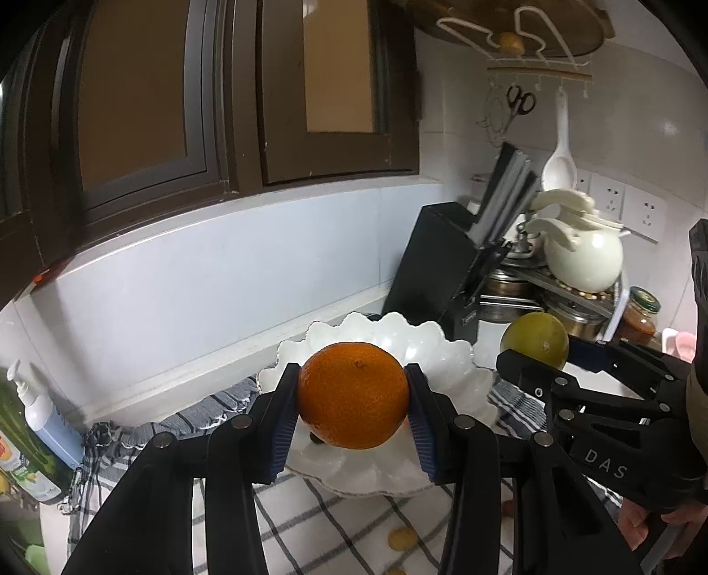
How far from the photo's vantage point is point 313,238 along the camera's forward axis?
408 mm

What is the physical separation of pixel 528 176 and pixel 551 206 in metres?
0.194

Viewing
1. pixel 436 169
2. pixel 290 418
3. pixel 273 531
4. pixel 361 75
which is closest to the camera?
pixel 290 418

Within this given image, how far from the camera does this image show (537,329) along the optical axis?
13.6cm

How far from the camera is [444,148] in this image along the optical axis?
0.517 m

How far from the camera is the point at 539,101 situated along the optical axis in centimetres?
34.3

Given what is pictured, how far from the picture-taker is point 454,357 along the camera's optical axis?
14.19 inches

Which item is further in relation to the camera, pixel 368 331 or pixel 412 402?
pixel 368 331

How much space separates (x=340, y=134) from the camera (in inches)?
17.22

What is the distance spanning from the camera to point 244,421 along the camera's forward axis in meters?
0.071

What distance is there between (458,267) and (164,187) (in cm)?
46.9

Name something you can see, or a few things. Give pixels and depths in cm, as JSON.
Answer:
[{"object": "white scalloped bowl", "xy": [391, 338], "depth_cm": 41.5}, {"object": "green fruit", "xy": [535, 340], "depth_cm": 13.3}]

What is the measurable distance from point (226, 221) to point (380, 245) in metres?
0.279

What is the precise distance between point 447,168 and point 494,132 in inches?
5.48

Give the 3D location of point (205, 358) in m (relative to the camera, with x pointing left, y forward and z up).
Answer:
(0.221, 0.357, -0.103)

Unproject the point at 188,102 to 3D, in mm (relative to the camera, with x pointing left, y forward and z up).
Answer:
(272, 320, 312)

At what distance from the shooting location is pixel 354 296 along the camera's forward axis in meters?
0.508
